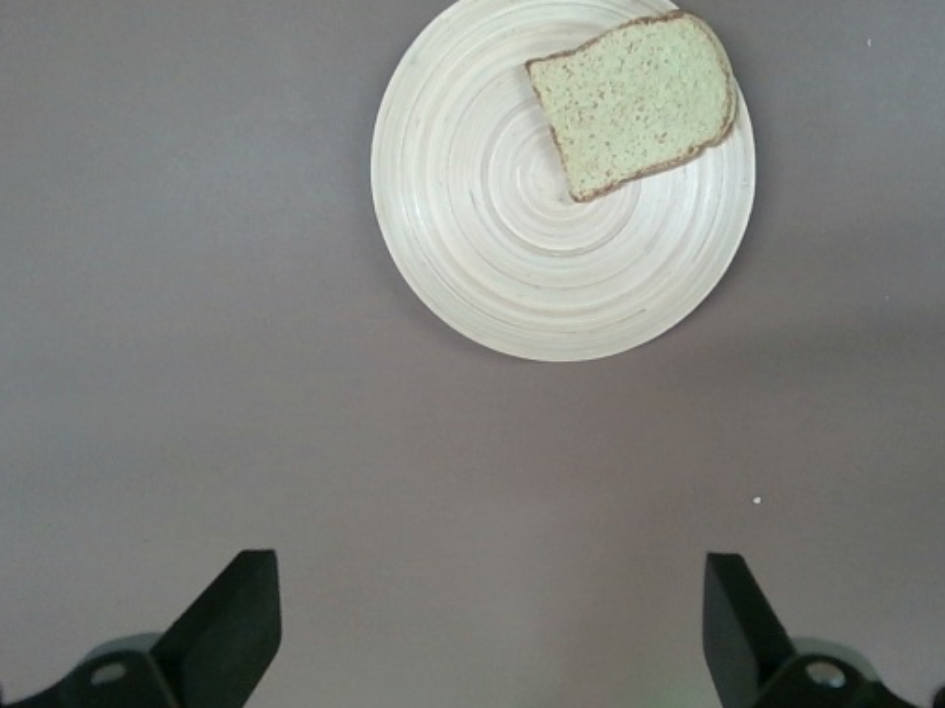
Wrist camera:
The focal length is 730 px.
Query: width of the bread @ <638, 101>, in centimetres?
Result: 14.1 centimetres wide.
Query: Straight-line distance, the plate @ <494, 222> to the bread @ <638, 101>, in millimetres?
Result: Roughly 151 millimetres in a straight line.
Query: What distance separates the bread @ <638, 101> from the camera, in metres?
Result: It's roughly 0.546 metres from the lens.
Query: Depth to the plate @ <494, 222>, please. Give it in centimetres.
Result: 60.1 centimetres or so.
